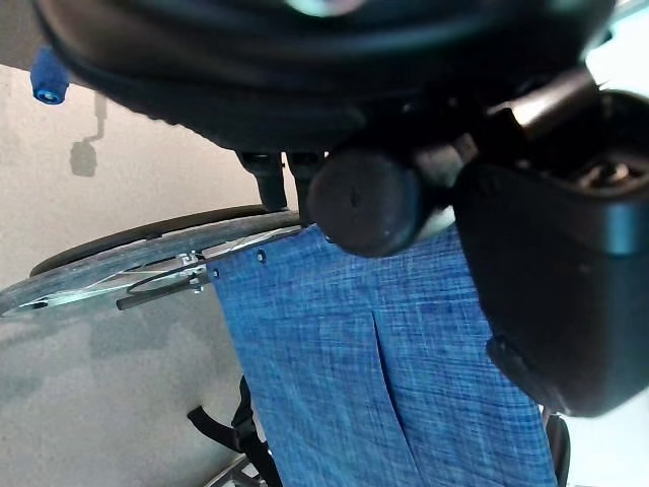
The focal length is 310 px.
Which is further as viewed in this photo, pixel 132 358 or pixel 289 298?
pixel 132 358

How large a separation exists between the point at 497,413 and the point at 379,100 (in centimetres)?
20.6

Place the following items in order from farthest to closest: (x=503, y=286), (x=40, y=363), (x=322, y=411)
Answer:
(x=40, y=363) → (x=322, y=411) → (x=503, y=286)

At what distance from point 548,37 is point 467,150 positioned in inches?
1.06

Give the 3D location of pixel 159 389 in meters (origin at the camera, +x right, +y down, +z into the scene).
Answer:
(-0.374, 0.282, 0.635)

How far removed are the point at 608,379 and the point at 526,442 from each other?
15.3cm

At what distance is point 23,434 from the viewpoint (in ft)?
1.564

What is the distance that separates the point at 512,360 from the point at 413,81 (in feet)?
0.272

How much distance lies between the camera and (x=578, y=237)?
0.062 meters

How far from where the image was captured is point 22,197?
0.556 meters

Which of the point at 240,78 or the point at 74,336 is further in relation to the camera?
the point at 74,336

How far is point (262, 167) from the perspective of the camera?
162mm

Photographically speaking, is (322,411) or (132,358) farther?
(132,358)

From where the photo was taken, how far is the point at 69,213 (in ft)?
1.979

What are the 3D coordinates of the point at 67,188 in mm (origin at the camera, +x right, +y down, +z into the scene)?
(-546, -131, 611)

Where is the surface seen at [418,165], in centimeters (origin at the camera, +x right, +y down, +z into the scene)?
(2.0, -2.2, 7.8)

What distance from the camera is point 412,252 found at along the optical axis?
0.700ft

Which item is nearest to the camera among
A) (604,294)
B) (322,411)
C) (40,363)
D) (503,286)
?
(604,294)

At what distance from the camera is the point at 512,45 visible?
0.203ft

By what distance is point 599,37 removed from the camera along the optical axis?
0.063 m

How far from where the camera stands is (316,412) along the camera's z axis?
1.033 ft

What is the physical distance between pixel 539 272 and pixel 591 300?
0.011 m
